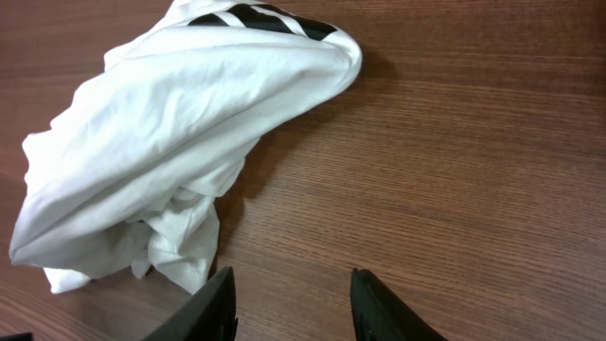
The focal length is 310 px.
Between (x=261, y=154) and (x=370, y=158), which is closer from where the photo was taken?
(x=370, y=158)

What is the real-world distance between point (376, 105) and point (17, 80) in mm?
461

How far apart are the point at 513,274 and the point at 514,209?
42 millimetres

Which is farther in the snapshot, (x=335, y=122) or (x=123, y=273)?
(x=123, y=273)

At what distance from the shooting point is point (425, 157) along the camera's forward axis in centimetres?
22.4

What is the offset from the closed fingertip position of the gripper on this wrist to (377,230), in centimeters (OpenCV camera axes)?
(5.8, 1.1, 13.4)

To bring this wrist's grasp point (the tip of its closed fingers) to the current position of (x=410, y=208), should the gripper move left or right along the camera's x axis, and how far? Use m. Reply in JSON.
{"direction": "right", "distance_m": 0.081}

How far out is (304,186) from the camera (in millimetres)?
251

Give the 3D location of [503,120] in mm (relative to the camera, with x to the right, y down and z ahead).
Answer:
(140, -34, 210)

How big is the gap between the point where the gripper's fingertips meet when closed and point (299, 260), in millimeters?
155

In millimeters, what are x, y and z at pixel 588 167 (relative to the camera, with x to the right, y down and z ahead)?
(182, -1, 192)

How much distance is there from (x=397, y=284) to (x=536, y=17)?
21.0 cm

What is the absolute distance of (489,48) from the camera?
0.717ft

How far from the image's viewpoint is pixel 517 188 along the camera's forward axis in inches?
8.00

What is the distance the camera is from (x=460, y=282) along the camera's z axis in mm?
207

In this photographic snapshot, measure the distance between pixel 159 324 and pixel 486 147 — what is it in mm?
312

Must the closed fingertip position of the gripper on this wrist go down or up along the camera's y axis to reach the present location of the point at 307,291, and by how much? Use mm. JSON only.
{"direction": "down", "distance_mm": 61}

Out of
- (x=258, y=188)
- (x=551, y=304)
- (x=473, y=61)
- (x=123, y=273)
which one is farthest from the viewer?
(x=123, y=273)

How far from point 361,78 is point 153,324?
289 millimetres

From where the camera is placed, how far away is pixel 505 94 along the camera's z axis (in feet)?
0.695

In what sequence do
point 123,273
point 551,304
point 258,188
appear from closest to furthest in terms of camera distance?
point 551,304, point 258,188, point 123,273

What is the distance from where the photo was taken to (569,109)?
199 mm

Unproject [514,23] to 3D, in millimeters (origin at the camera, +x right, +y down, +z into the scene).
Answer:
(152, -103, 215)

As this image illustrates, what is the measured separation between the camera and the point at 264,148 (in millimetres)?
267

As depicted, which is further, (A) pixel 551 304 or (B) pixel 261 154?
(B) pixel 261 154

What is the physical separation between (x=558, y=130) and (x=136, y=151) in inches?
11.08

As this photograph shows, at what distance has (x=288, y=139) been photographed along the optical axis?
0.261 meters
